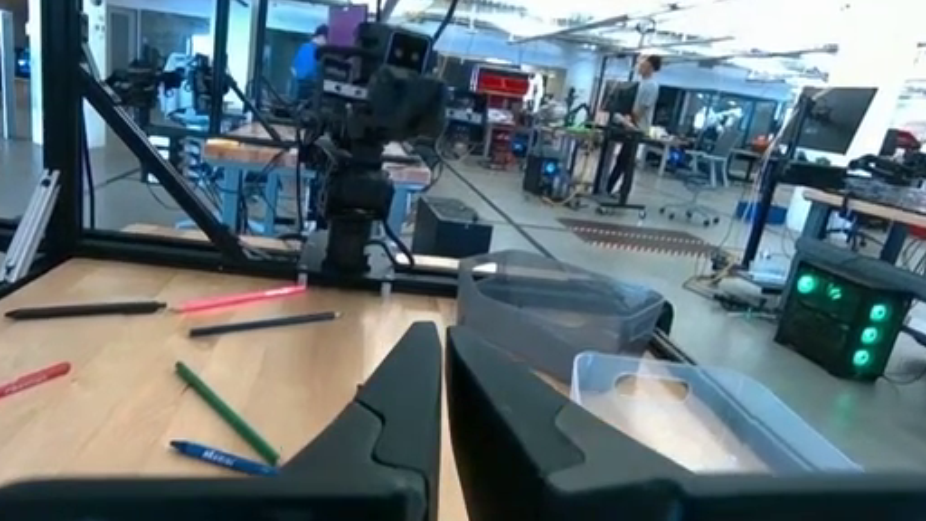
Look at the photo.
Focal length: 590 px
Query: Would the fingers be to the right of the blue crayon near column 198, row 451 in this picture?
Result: yes
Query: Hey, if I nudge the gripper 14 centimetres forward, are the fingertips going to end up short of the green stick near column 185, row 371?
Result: yes
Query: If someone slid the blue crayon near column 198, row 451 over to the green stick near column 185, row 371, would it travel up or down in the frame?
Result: up
